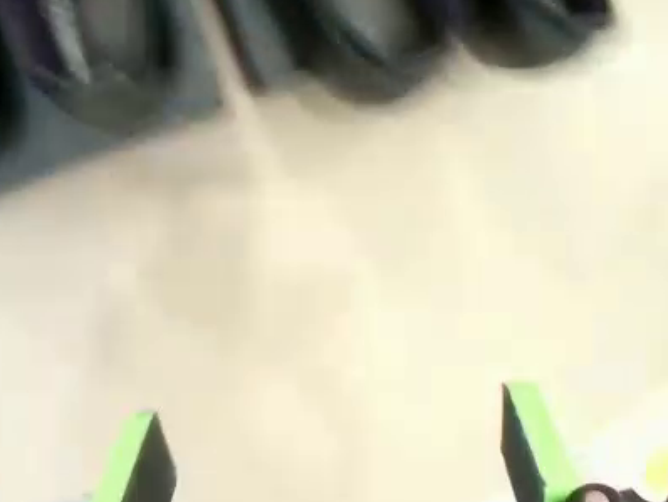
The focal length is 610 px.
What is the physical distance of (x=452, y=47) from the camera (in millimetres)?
264

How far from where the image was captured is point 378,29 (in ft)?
0.965

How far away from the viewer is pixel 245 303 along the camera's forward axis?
41.5cm

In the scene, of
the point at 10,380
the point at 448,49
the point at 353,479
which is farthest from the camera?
the point at 353,479

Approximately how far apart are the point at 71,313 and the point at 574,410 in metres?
0.393

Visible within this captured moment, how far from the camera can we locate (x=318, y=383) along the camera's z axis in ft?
1.395

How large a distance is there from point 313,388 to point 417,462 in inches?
3.95

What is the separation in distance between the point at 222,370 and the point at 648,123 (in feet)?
1.289

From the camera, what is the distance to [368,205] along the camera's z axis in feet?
1.396

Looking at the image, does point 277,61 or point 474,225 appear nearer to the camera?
point 277,61

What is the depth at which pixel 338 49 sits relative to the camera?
27.7 centimetres

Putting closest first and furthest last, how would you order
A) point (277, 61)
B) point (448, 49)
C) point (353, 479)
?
point (448, 49) < point (277, 61) < point (353, 479)

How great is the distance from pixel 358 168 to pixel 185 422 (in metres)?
0.216

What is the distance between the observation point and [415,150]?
1.406ft

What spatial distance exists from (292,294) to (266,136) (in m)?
0.110

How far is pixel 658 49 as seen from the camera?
45.8cm

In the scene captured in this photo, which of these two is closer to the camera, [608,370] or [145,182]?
[145,182]

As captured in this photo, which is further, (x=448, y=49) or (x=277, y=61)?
(x=277, y=61)

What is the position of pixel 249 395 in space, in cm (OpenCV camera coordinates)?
(-5.9, 10.1, 41.8)

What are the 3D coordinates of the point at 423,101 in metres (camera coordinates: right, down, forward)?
(0.065, -0.107, 0.428)

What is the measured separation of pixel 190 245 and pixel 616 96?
354 millimetres

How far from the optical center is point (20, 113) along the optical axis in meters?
0.318

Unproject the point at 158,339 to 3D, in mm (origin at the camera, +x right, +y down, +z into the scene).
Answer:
(-121, 61, 406)
